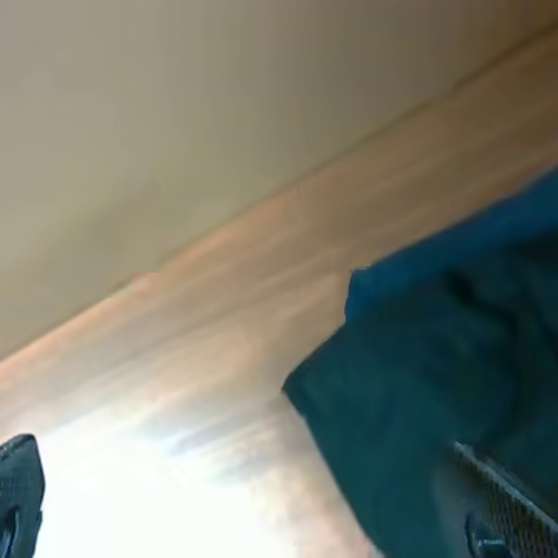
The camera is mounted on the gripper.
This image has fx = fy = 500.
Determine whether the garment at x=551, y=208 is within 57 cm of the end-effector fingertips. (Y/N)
Y.
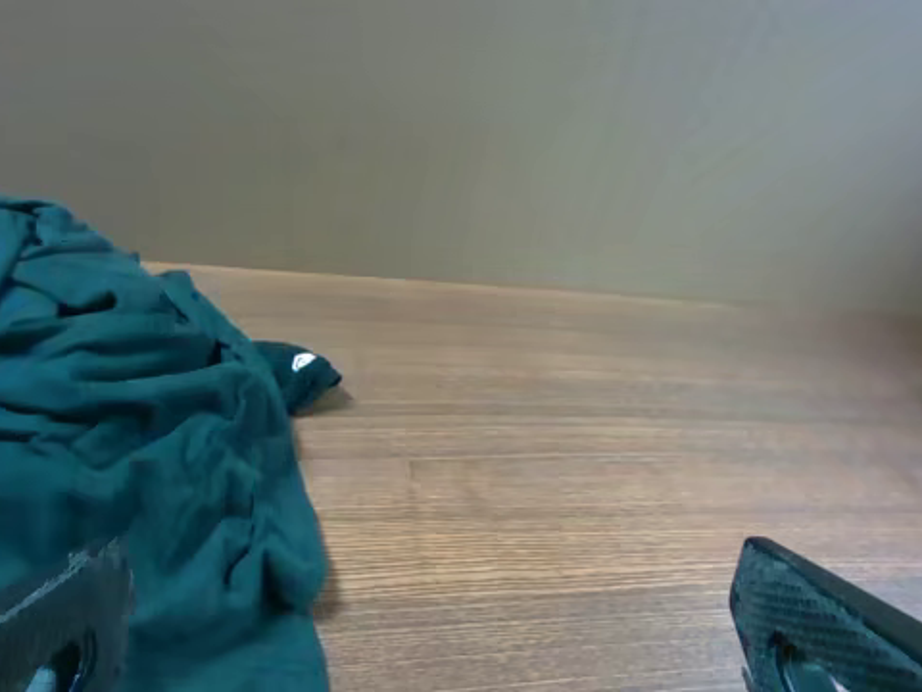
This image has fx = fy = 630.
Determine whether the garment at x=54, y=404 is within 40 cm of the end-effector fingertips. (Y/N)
Y.
